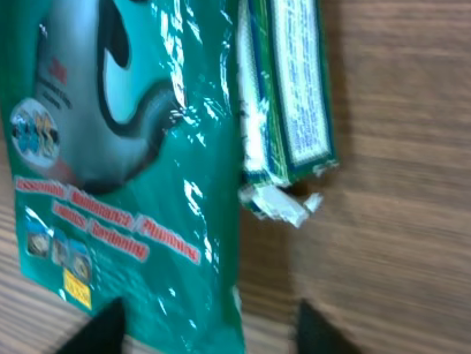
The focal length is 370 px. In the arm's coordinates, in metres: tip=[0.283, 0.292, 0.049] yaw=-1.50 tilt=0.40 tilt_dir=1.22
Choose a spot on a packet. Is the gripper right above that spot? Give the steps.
Packet: at (115, 38)
Going straight down, the gripper lands at: (240, 267)
Error right in the picture ≈ -0.043 m
Error up in the picture ≈ 0.069 m
Picture right, in the arm's axes = (cos(yaw), sin(yaw)) = (cos(-1.50), sin(-1.50)) = (0.071, -0.997)
Picture up, in the arm's axes = (-sin(yaw), cos(yaw)) = (0.997, 0.071)
Move = error right · picture right + error up · picture up = -0.043 · (0.071, -0.997) + 0.069 · (0.997, 0.071) = (0.066, 0.048) m
Goal = tip + move = (0.283, 0.292) + (0.066, 0.048) = (0.349, 0.340) m
Length of the move = √(0.066² + 0.048²) = 0.082 m
Lined up (within 0.02 m)? 0.082 ≥ 0.02, so no
